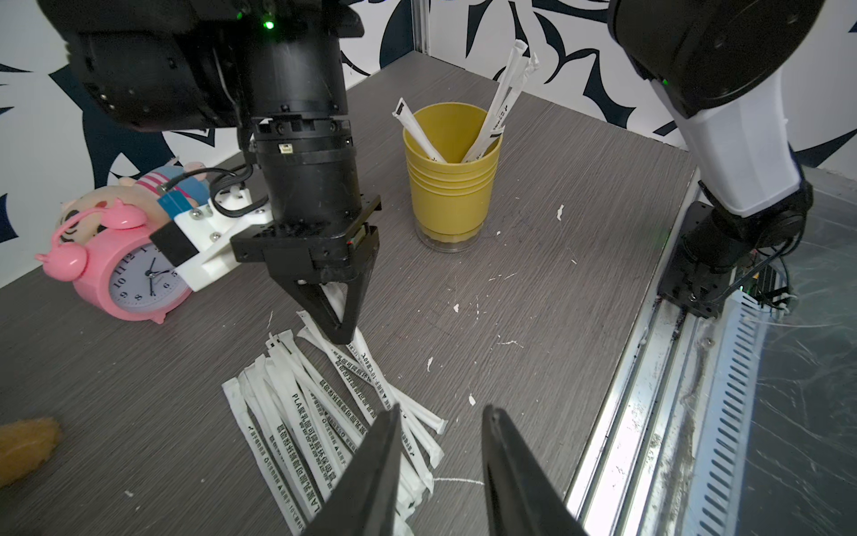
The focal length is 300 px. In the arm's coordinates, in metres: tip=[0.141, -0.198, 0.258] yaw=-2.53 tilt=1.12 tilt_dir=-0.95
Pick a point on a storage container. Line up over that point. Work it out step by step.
Storage container: pixel (453, 185)
Where the gripper would land: (441, 476)
Error right in the image: about 0.018 m
Error up in the image: about 0.252 m
Image right, in the arm's axes = (cos(yaw), sin(yaw)) = (cos(-2.53), sin(-2.53)) = (-0.819, -0.574)
Image up, in the arm's axes = (-sin(yaw), cos(yaw)) = (0.574, -0.819)
Move = error right * image right + error up * image up = 0.018 * (-0.819, -0.574) + 0.252 * (0.574, -0.819) = (0.130, -0.217) m
New position = tip + move = (0.141, -0.198) + (0.130, -0.217) = (0.271, -0.415) m
Length of the move = sqrt(0.130^2 + (-0.217)^2) = 0.253 m
Lined up before the move (within 0.02 m)? 0.253 >= 0.02, so no
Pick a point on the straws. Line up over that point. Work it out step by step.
Straws: pixel (287, 408)
Where the gripper would land: (441, 476)
Error right in the image: about -0.161 m
Error up in the image: about 0.056 m
Image right, in the arm's axes = (cos(yaw), sin(yaw)) = (cos(-2.53), sin(-2.53)) = (-0.819, -0.574)
Image up, in the arm's axes = (-sin(yaw), cos(yaw)) = (0.574, -0.819)
Move = error right * image right + error up * image up = -0.161 * (-0.819, -0.574) + 0.056 * (0.574, -0.819) = (0.164, 0.047) m
New position = tip + move = (0.141, -0.198) + (0.164, 0.047) = (0.305, -0.151) m
Length of the move = sqrt(0.164^2 + 0.047^2) = 0.171 m
Lined up before the move (within 0.02 m)? 0.171 >= 0.02, so no
